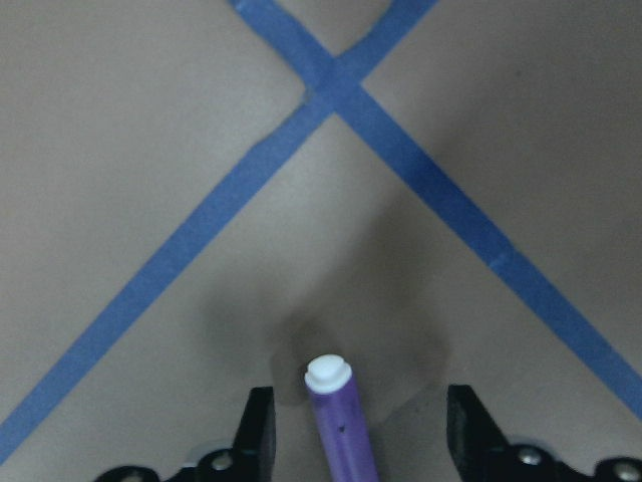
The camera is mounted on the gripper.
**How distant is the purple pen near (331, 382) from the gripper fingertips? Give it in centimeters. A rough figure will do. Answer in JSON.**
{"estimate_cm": 2}

